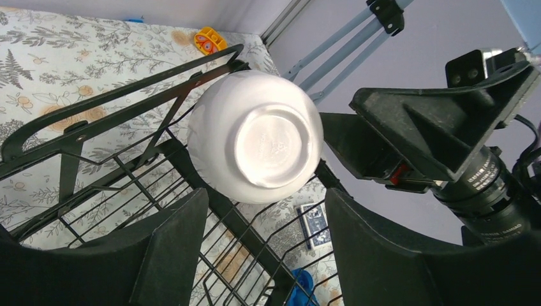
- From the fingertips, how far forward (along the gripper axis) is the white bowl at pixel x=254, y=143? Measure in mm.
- Around 44 millimetres forward.
